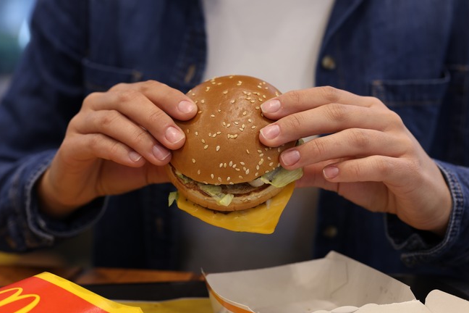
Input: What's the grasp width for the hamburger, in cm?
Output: around 10.8 cm
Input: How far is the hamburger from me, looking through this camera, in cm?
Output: around 52.6 cm
